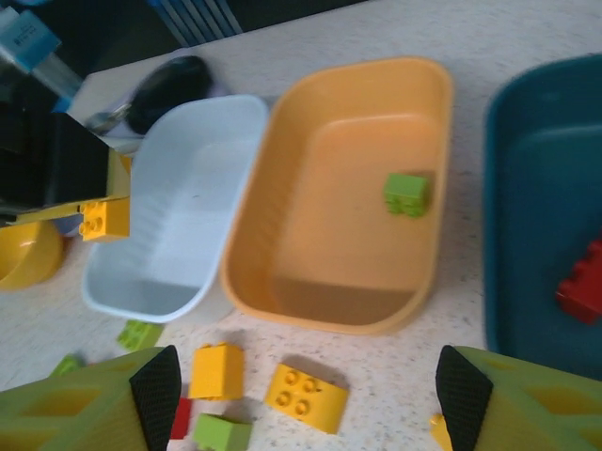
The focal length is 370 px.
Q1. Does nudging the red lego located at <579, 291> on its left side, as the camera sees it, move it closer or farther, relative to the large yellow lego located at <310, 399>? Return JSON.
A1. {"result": "farther"}

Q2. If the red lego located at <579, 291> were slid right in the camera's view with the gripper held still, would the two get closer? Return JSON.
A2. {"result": "no"}

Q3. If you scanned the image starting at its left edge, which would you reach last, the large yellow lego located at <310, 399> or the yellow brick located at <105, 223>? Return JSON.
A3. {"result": "the large yellow lego"}

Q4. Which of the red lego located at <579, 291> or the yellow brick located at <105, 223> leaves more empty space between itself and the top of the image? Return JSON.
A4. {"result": "the red lego"}

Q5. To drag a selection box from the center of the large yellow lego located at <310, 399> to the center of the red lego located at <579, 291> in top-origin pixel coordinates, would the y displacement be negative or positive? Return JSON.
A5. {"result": "negative"}

